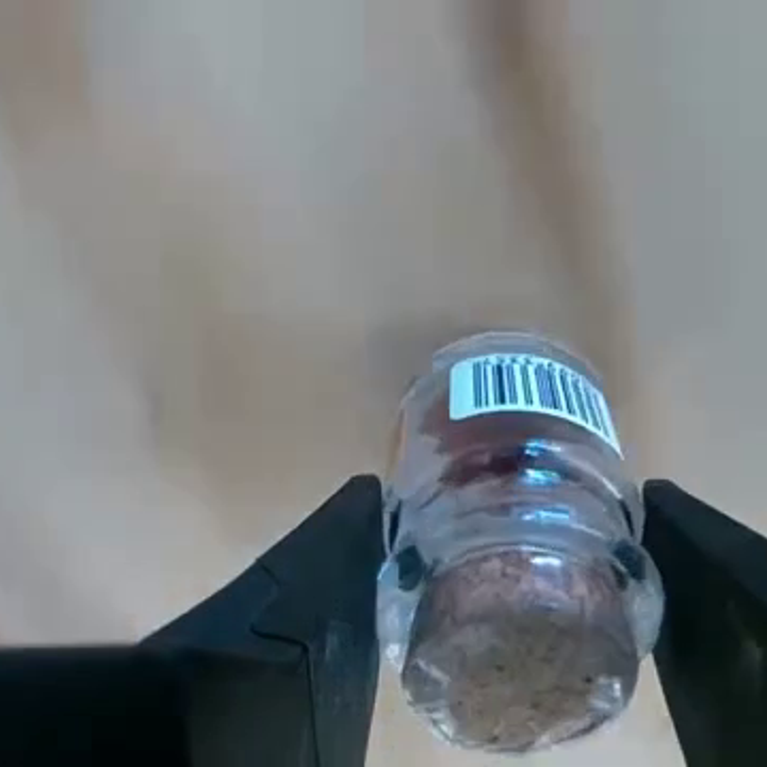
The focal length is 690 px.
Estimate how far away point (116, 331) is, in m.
0.12
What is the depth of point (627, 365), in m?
0.11
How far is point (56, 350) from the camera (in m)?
0.12
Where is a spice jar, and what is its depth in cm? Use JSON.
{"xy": [520, 595], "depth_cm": 7.1}
